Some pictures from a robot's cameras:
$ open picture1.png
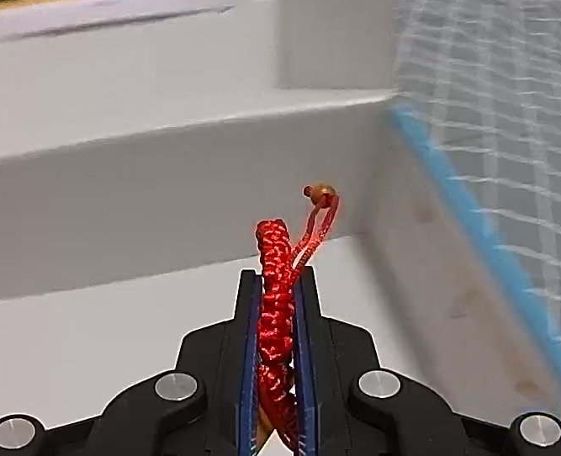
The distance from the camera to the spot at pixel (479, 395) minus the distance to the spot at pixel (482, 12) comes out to -0.402 metres.
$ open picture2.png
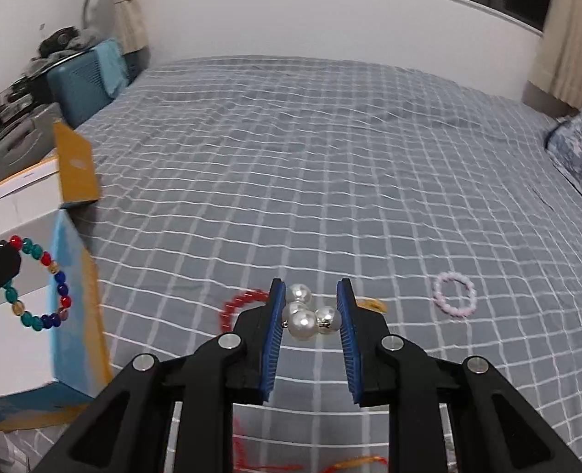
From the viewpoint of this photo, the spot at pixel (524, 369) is 0.244 metres away.
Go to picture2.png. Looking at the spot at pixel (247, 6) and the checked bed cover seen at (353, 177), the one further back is the spot at pixel (247, 6).
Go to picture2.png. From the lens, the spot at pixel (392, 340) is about 0.075 metres away.
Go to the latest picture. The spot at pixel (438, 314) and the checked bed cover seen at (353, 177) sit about 0.310 metres from each other.
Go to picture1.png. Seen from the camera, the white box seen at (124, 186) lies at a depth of 0.278 metres.
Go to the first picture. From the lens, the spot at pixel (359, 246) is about 0.367 metres away.
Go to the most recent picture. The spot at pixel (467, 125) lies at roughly 0.717 metres from the camera.
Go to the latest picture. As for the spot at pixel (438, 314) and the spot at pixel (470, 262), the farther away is the spot at pixel (470, 262).
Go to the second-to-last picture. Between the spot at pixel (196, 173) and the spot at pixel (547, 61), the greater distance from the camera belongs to the spot at pixel (547, 61).
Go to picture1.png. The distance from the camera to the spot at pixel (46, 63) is 0.427 metres.
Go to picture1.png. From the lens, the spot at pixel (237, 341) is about 0.093 metres away.
